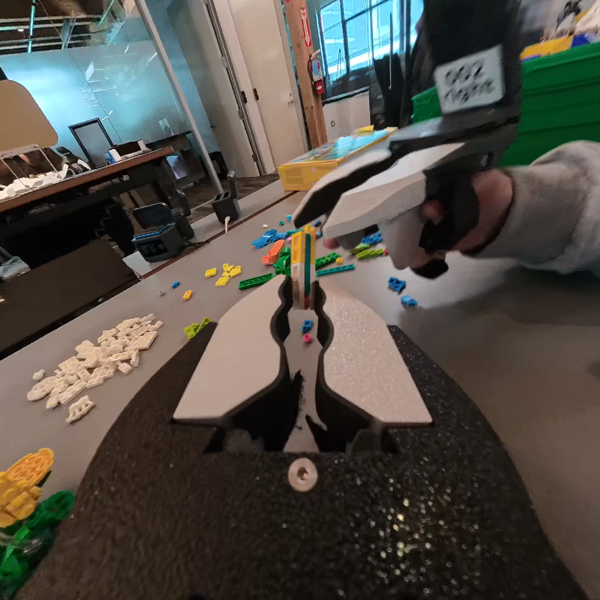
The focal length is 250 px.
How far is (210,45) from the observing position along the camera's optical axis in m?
3.58

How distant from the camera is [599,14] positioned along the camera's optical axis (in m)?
1.39

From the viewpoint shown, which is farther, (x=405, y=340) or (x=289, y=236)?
(x=289, y=236)

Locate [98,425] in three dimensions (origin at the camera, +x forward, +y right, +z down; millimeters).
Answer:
(219, -175, 109)

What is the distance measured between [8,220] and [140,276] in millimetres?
1315

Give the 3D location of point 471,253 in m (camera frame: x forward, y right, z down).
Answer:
(0.213, 0.145, -0.039)

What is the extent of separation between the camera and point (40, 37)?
2414 millimetres

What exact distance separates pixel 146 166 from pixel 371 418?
184.4 centimetres

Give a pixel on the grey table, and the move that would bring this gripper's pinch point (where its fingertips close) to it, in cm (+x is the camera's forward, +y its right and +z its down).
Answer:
(487, 341), offset (4.7, 14.1, 4.1)

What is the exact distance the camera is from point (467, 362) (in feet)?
0.59

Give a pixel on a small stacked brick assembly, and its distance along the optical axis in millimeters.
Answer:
(303,272), 126 millimeters

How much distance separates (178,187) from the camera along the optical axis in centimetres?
393.8

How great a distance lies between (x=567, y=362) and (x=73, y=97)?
4187 mm

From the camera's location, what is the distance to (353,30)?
4.39 meters

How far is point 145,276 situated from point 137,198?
366.6cm

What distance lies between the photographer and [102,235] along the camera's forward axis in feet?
4.64

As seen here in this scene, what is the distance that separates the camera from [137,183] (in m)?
1.45

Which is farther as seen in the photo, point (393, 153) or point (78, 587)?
point (393, 153)

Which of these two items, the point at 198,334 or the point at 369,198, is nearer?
the point at 198,334
